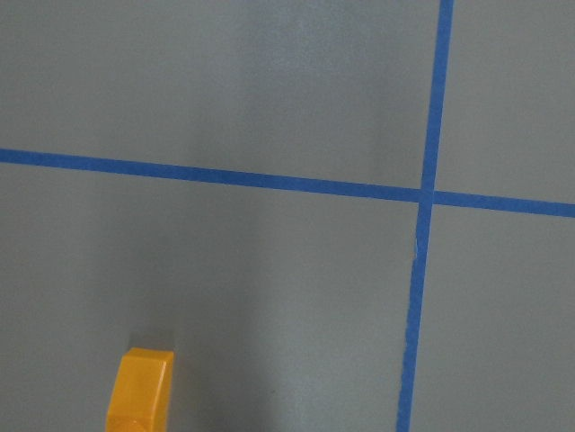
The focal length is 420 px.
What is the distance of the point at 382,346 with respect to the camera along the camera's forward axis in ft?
0.997

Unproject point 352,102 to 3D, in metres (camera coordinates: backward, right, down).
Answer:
(-0.301, 0.046, -0.081)

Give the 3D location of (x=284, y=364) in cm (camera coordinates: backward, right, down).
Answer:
(-30.4, -0.3, 10.9)

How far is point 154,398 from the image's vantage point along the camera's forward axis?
272 millimetres

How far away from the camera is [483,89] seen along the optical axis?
30.2 cm

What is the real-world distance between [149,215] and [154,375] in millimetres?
110

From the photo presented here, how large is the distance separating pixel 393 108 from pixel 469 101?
5.6cm

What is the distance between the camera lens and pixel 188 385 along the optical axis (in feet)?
0.996

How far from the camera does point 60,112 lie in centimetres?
30.0

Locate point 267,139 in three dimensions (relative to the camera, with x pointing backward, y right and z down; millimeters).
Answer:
(-301, -15, -55)

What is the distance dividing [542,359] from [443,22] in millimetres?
256

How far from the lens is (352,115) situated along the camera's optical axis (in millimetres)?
301

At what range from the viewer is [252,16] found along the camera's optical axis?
30.0 cm

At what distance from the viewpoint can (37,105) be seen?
0.983ft

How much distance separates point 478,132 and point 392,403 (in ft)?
0.680

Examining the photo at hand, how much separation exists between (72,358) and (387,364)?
0.755 ft

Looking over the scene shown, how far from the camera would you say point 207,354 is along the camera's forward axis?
0.303 m

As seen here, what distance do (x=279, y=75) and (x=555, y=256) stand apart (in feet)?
0.791
